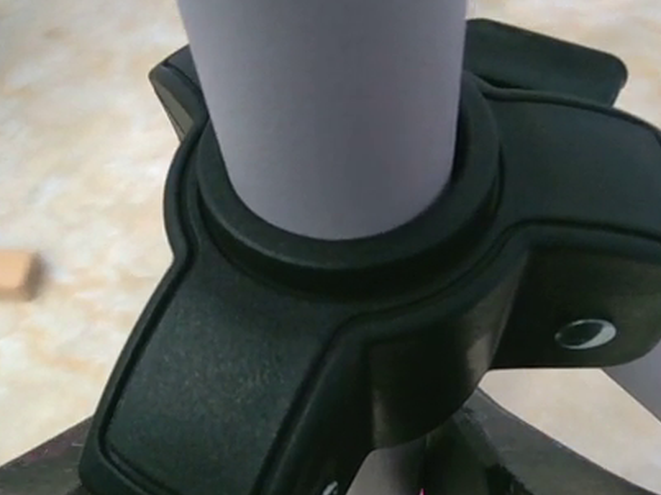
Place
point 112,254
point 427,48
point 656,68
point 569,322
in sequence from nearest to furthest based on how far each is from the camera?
1. point 427,48
2. point 569,322
3. point 112,254
4. point 656,68

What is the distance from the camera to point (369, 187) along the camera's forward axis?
73 millimetres

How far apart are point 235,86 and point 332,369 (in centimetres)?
3.0

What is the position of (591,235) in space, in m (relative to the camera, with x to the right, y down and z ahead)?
(0.031, -0.001, 0.083)

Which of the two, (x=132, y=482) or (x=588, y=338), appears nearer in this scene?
(x=132, y=482)

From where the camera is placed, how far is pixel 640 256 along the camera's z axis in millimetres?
84

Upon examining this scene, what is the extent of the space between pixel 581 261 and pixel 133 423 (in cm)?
5.4

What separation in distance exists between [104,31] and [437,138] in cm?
49.8

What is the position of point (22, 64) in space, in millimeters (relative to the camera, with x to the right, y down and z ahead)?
(-218, -129, 504)

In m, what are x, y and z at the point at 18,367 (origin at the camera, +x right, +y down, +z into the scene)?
(-0.162, 0.063, 0.366)

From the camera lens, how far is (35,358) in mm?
368

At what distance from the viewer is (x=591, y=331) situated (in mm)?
95

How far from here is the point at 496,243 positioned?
0.263 feet

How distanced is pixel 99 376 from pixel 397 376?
30.9cm

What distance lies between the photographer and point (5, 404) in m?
0.35

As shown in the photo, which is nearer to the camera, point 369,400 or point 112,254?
point 369,400

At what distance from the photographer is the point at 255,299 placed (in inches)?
3.07

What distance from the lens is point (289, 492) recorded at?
0.07 metres

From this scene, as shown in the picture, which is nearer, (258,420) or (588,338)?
(258,420)

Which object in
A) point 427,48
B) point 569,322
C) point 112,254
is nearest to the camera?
point 427,48

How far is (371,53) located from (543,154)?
0.03 metres

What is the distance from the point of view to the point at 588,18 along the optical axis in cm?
48.0
